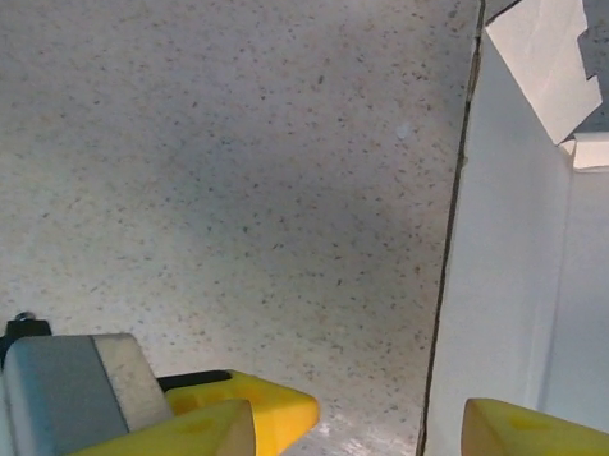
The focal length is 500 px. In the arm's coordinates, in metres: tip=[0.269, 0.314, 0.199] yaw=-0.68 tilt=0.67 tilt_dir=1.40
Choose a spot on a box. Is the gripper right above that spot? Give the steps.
Box: at (599, 309)
Spot straight below the gripper: (482, 339)
Gap right in the picture ≈ 0.058 m
Gap up in the picture ≈ 0.015 m
Picture right, in the arm's axes = (cos(yaw), sin(yaw)) = (cos(-0.68), sin(-0.68)) = (0.778, -0.629)
Picture up, in the arm's axes = (-sin(yaw), cos(yaw)) = (0.629, 0.778)
Move = gap right * picture right + gap up * picture up = 0.058 * (0.778, -0.629) + 0.015 * (0.629, 0.778) = (0.055, -0.025) m
Goal = tip + move = (0.269, 0.314) + (0.055, -0.025) = (0.324, 0.289) m
Distance to move = sqrt(0.055^2 + (-0.025)^2) = 0.060 m
Lined up (within 0.02 m)? 0.060 >= 0.02, so no
